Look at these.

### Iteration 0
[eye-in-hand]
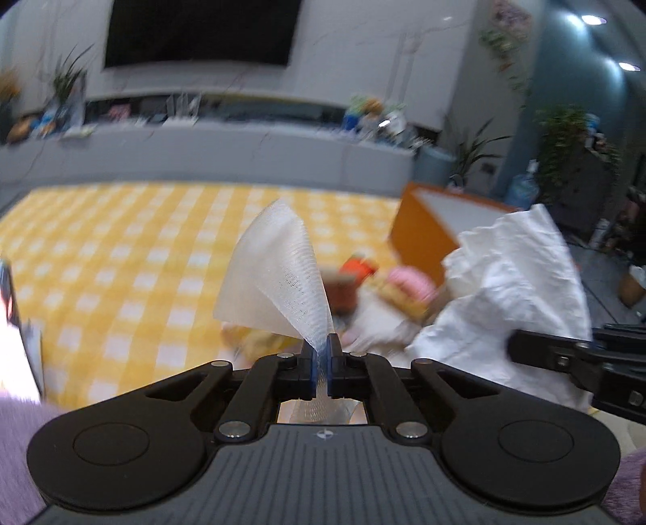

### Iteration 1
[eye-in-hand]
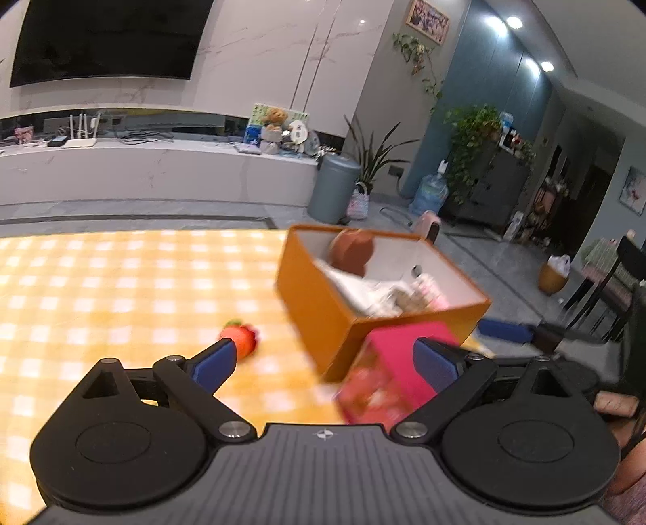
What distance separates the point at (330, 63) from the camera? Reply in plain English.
About 5.4 ft.
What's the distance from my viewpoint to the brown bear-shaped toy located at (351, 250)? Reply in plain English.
The brown bear-shaped toy located at (351, 250) sits about 1.6 ft away.
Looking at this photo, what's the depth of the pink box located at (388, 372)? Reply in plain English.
The camera is 0.9 ft from the pink box located at (388, 372).
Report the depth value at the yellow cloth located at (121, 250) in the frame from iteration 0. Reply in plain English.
Roughly 1.2 ft.
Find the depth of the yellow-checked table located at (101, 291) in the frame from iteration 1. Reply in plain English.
Around 1.2 ft.
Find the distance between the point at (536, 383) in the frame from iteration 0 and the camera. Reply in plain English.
I'd estimate 0.4 ft.
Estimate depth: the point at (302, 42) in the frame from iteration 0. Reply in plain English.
Its depth is about 4.7 ft.
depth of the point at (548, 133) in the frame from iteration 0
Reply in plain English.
Close to 6.3 ft.
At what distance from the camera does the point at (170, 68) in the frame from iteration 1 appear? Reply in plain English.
I'd say 3.9 ft.
